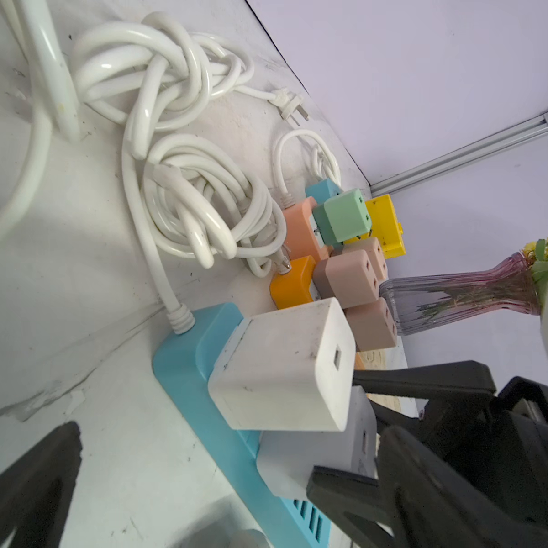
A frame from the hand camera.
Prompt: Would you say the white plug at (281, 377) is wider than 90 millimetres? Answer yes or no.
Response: no

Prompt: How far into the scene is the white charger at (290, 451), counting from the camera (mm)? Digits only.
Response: 154

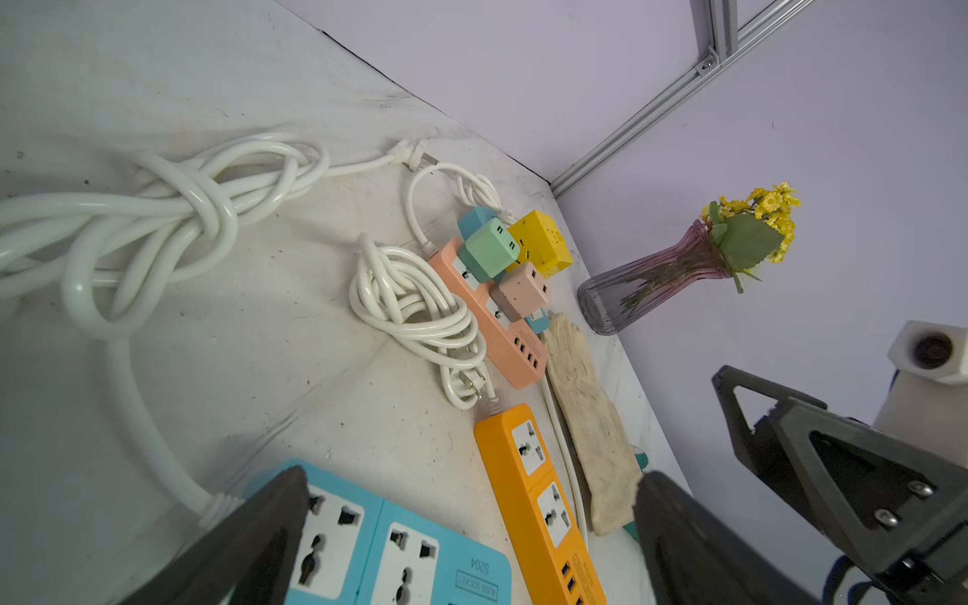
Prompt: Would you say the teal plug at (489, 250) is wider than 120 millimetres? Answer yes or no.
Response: no

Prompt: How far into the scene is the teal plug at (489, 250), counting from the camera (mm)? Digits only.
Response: 315

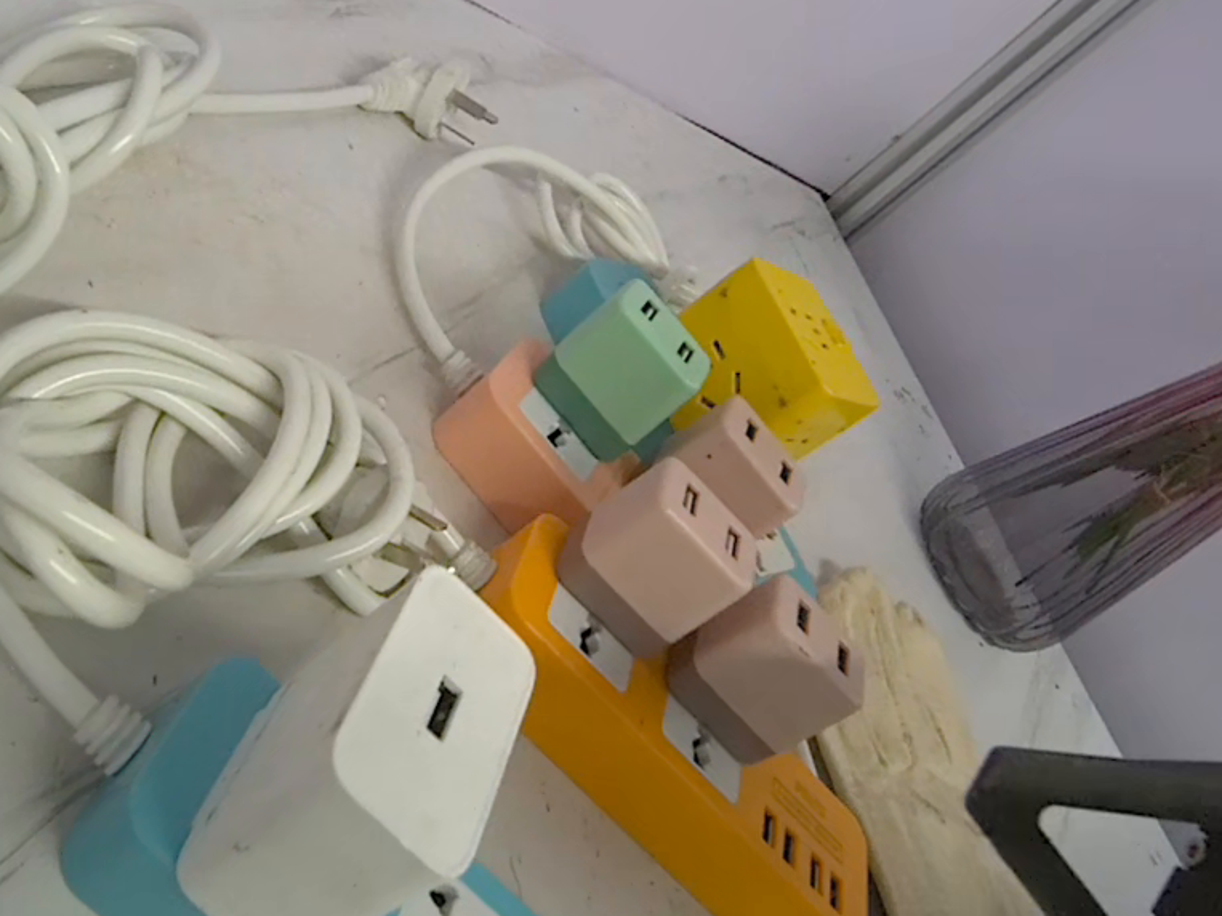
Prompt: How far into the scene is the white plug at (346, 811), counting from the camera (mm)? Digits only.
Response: 177

